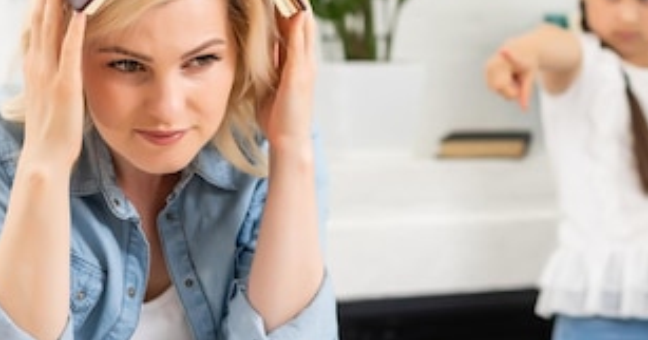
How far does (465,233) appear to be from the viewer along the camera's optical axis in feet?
10.5

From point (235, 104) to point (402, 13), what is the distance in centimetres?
180

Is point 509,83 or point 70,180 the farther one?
point 509,83

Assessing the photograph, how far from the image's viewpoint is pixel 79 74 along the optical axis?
1.37 m

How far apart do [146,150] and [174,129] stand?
38 millimetres

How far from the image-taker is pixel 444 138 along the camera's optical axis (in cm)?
332

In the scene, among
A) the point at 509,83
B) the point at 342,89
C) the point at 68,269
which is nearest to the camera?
the point at 68,269

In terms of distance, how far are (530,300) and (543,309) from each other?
515 millimetres

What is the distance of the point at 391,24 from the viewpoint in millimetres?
3177

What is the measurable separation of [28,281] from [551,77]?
1534 mm

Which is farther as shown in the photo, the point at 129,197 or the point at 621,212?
the point at 621,212

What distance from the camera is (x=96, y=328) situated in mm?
1559

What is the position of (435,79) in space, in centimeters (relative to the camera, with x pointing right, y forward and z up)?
(23, 339, 19)

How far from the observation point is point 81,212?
1.55m

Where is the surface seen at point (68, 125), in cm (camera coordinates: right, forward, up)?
(-22, 140, 4)

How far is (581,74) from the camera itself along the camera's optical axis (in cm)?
273

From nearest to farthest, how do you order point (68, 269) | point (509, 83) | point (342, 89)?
point (68, 269) < point (509, 83) < point (342, 89)

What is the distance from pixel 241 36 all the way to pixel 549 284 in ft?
4.48

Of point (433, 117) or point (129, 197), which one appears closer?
point (129, 197)

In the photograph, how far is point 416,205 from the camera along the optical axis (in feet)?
10.4

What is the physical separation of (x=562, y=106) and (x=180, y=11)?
147 cm

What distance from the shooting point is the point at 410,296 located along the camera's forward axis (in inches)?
124

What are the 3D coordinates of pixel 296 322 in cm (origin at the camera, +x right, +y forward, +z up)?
(-3, 155, -14)
